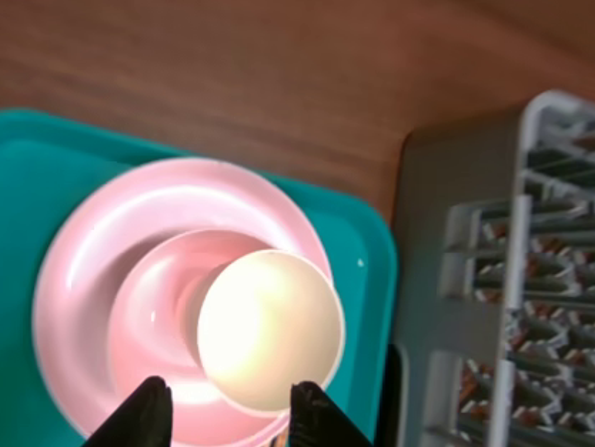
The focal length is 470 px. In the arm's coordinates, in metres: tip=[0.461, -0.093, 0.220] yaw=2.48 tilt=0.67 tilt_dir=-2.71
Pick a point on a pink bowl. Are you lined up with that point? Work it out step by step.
Pink bowl: at (156, 306)
Where the gripper would land if lowered straight down: (119, 331)
Offset right in the picture ≈ 0.022 m
Offset up in the picture ≈ 0.014 m
Picture right, in the arm's axes = (cos(yaw), sin(yaw)) = (cos(2.48), sin(2.48)) = (-0.789, 0.614)
Picture up, in the arm's axes = (-sin(yaw), cos(yaw)) = (-0.614, -0.789)
Move = offset right × picture right + offset up × picture up = 0.022 × (-0.789, 0.614) + 0.014 × (-0.614, -0.789) = (-0.026, 0.002) m
Target = tip + move = (0.461, -0.093) + (-0.026, 0.002) = (0.435, -0.091) m
Distance to move = √((-0.026)² + 0.002²) = 0.026 m
Lined up (within 0.02 m)? 0.026 ≥ 0.02, so no
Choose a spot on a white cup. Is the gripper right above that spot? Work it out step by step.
White cup: at (270, 322)
Where the gripper would land if lowered straight down: (119, 331)
Offset right in the picture ≈ 0.098 m
Offset up in the picture ≈ 0.004 m
Picture right, in the arm's axes = (cos(yaw), sin(yaw)) = (cos(2.48), sin(2.48)) = (-0.789, 0.614)
Picture up, in the arm's axes = (-sin(yaw), cos(yaw)) = (-0.614, -0.789)
Move = offset right × picture right + offset up × picture up = 0.098 × (-0.789, 0.614) + 0.004 × (-0.614, -0.789) = (-0.080, 0.057) m
Target = tip + move = (0.461, -0.093) + (-0.080, 0.057) = (0.381, -0.036) m
Distance to move = √((-0.080)² + 0.057²) = 0.098 m
Lined up (within 0.02 m)? 0.098 ≥ 0.02, so no
